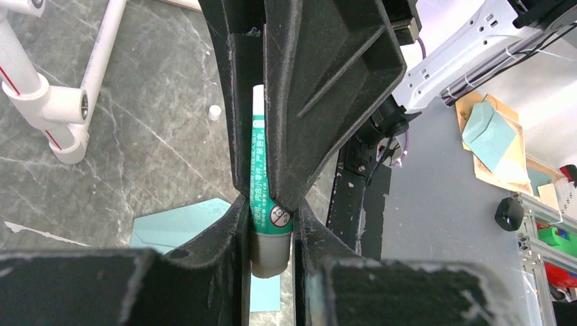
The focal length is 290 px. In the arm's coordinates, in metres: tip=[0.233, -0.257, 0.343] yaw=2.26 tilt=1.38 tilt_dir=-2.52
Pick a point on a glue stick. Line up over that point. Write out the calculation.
Glue stick: at (267, 197)
Where the gripper would land: (275, 199)
Offset right in the picture ≈ -0.013 m
Offset up in the picture ≈ -0.011 m
Picture right, in the arm's axes = (cos(yaw), sin(yaw)) = (cos(2.26), sin(2.26)) = (-0.636, 0.772)
Picture up, in the arm's axes = (-sin(yaw), cos(yaw)) = (-0.772, -0.636)
Move = offset right * picture right + offset up * picture up = -0.013 * (-0.636, 0.772) + (-0.011) * (-0.772, -0.636) = (0.017, -0.003) m
New position = tip + move = (0.233, -0.257) + (0.017, -0.003) = (0.250, -0.260) m
Length of the move = sqrt(0.017^2 + (-0.003)^2) = 0.017 m
Lined up before moving (within 0.02 m)? 0.017 < 0.02, so yes
